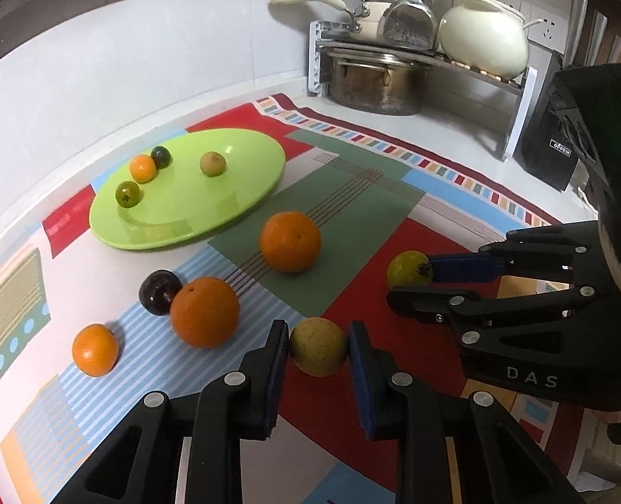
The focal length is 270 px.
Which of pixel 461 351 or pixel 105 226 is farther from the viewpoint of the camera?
pixel 105 226

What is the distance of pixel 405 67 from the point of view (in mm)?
361

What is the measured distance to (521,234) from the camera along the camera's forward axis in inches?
5.19

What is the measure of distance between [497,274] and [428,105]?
0.548 meters

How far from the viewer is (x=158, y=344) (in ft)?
0.485

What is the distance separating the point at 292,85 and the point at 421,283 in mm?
473

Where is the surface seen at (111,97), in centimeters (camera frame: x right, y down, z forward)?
(-25.9, -20.2, 24.0)

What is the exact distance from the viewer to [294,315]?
0.545 feet

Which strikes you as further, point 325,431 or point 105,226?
point 105,226

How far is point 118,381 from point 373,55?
514 millimetres

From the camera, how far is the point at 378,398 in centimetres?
7.0

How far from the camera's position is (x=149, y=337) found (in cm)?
15.1

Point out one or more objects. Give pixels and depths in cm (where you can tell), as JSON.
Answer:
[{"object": "white pot", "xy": [482, 36]}, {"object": "tan round fruit", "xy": [317, 346], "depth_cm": 10.8}]

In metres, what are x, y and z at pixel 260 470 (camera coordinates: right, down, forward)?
(-0.026, 0.108, 0.102)

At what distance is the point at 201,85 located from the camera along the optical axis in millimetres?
340

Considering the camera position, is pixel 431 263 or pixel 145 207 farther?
pixel 145 207

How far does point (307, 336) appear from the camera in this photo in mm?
111

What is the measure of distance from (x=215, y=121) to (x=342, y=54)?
0.243m
